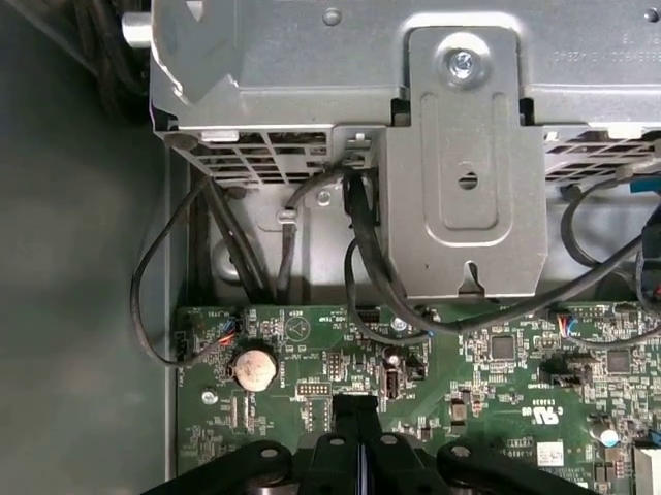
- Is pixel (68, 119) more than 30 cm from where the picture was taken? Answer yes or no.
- no
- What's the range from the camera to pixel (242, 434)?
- 20.2 cm
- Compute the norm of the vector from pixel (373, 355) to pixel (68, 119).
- 15.9 cm
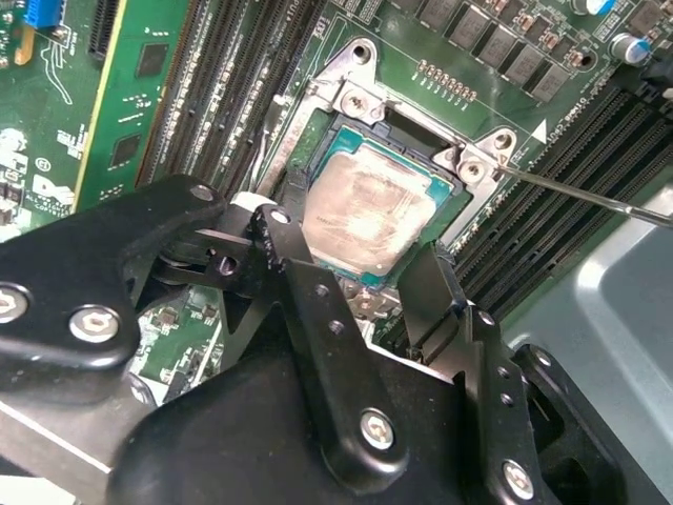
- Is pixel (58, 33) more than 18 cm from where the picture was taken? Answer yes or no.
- no
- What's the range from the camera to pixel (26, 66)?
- 13.1 cm
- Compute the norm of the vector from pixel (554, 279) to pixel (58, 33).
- 19.9 cm
